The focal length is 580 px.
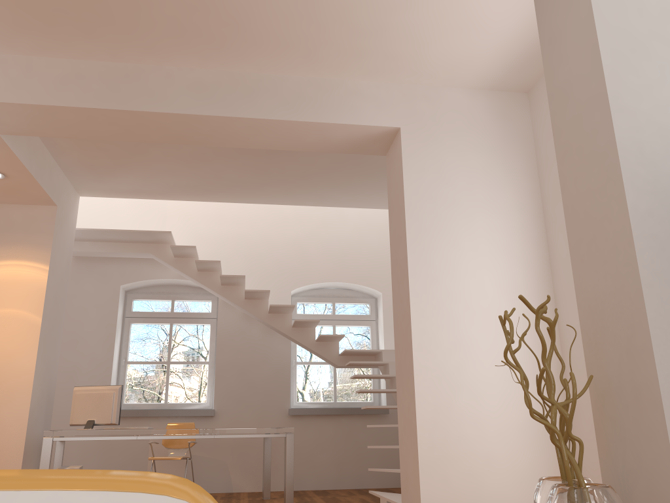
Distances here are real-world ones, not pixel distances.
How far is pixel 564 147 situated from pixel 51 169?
5.23m

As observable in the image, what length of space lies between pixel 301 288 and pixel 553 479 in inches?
259

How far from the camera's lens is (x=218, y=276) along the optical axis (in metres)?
7.36

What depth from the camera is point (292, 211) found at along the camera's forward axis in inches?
334

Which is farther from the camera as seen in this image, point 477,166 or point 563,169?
point 477,166

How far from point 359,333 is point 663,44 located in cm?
853

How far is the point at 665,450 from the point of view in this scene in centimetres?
160

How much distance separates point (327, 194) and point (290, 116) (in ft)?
8.00

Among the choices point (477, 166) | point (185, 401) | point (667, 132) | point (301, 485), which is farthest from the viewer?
point (185, 401)

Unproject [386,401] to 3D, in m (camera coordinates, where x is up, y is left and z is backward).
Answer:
(-2.03, -0.70, -7.86)

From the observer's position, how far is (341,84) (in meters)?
4.63

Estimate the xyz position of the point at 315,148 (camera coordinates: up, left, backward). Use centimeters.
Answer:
(87, 16, -491)

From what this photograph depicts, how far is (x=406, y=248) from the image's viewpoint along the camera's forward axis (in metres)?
4.31

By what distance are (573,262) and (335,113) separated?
284 cm

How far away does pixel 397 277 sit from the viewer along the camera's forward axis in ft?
14.9

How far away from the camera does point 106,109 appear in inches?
169

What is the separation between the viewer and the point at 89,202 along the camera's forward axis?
8076mm

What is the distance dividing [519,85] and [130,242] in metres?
4.97

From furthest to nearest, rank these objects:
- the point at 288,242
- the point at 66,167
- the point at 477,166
1. the point at 288,242
2. the point at 66,167
3. the point at 477,166

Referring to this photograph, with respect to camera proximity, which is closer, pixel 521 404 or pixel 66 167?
pixel 521 404

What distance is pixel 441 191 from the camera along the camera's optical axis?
448 centimetres

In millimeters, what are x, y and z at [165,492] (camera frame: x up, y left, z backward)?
(-170, 119, -409)
